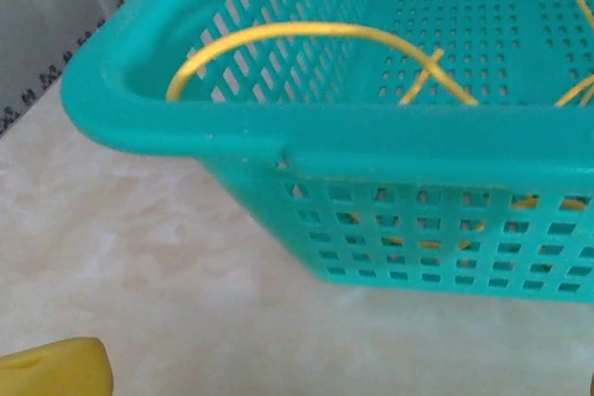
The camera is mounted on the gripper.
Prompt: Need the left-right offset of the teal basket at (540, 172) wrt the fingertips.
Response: Right by 2.9 centimetres

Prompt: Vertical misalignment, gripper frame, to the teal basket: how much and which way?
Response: Up by 4.1 centimetres

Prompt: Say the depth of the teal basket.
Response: 7.5 centimetres

